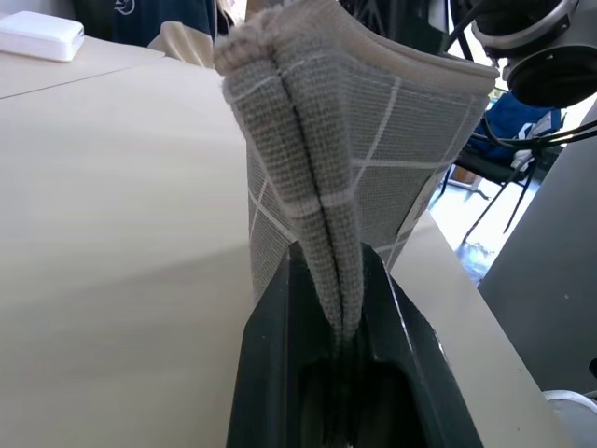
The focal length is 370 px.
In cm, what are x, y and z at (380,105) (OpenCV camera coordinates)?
(2.1, -3.1, 9.4)

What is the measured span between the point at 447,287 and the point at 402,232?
111 mm

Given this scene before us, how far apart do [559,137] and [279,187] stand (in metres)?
0.33

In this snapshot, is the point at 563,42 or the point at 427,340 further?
the point at 563,42

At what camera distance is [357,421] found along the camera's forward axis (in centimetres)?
6.4

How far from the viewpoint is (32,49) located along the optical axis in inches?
16.38

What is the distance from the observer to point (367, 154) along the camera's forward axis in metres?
0.10

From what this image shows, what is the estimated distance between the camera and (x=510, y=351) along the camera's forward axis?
20.1 cm

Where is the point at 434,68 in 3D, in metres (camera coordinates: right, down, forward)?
(0.037, -0.043, 0.099)

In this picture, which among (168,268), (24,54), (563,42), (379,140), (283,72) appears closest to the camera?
(283,72)

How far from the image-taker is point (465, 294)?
0.781 feet

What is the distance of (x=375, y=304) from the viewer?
0.205 feet

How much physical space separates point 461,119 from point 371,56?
0.06m

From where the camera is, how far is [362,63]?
0.08m

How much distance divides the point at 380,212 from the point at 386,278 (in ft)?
0.20

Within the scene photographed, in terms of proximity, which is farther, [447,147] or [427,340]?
[447,147]

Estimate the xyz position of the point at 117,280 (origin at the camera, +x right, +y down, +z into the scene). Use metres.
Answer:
(-0.081, 0.024, 0.165)

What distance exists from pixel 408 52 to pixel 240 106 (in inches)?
2.06

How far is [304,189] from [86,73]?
0.51 meters

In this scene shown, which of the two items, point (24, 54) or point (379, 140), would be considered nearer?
point (379, 140)

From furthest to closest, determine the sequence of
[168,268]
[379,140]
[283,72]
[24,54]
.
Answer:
[24,54] → [168,268] → [379,140] → [283,72]

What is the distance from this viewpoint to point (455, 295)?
0.23 m

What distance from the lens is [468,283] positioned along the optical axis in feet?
0.82
